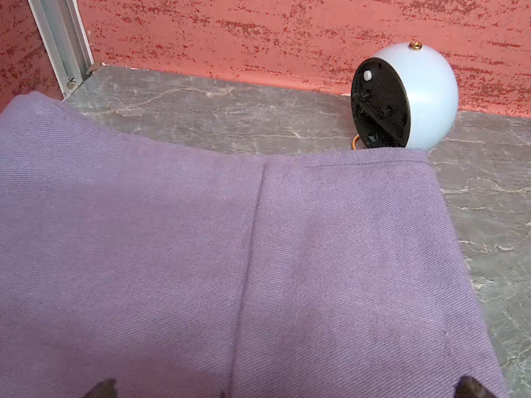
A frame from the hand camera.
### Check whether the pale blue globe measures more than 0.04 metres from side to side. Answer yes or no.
yes

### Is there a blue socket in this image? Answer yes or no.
no

